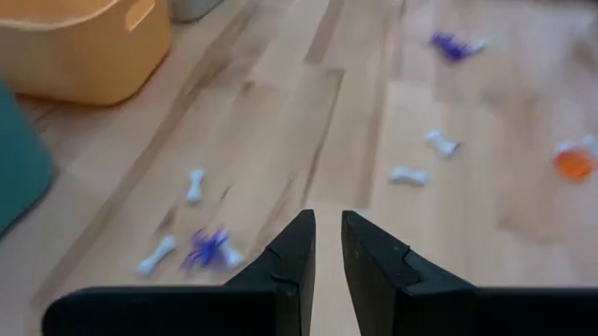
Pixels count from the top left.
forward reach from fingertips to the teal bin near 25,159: 7.8 cm
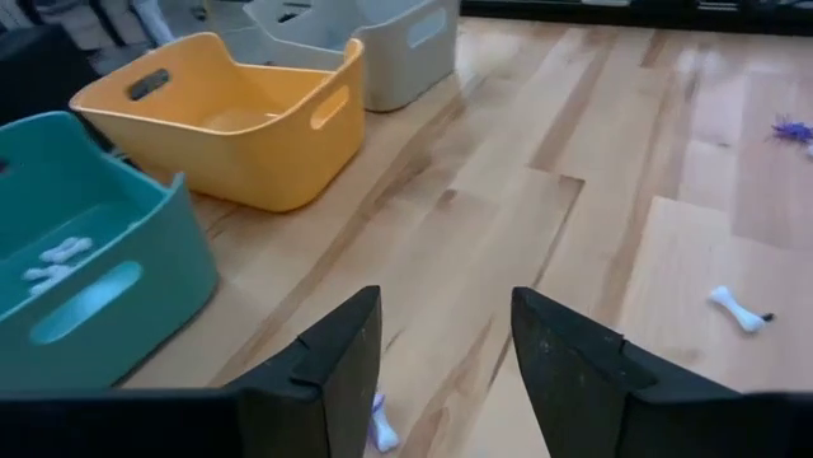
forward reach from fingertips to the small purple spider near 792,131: 20.5 cm
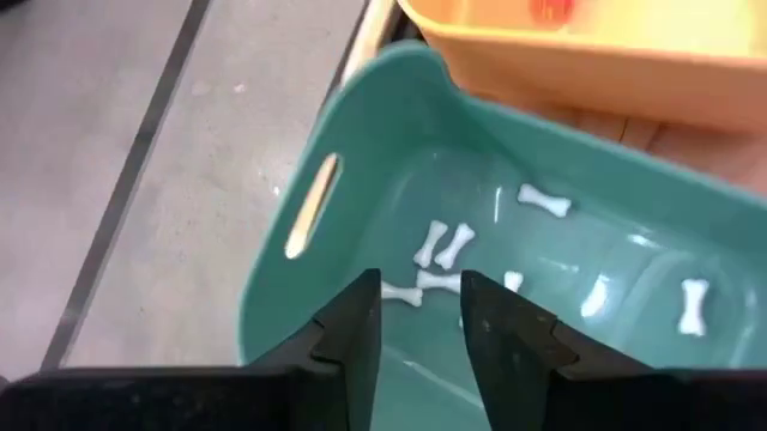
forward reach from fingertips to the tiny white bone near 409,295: 8.1 cm
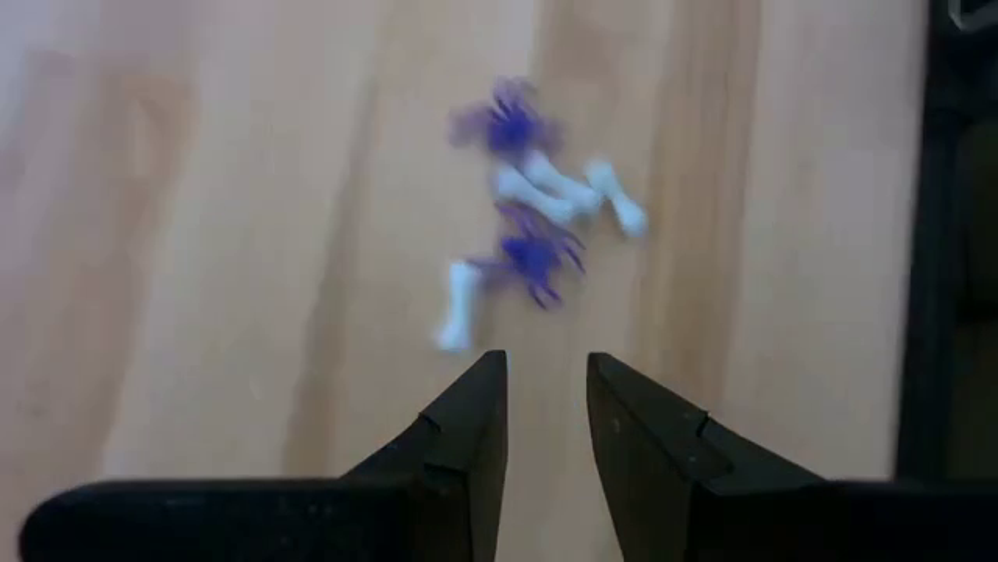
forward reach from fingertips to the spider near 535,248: 4.8 cm
